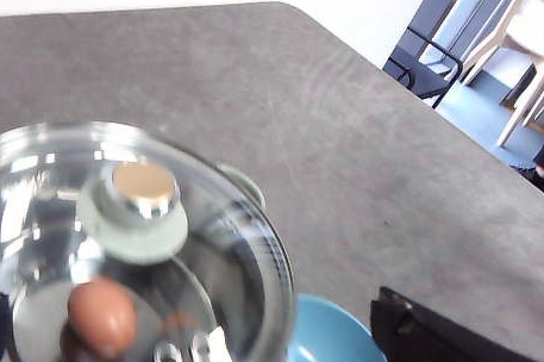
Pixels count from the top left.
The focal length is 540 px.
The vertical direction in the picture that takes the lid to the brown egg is down.
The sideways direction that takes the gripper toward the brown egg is left.
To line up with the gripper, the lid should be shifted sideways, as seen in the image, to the right.
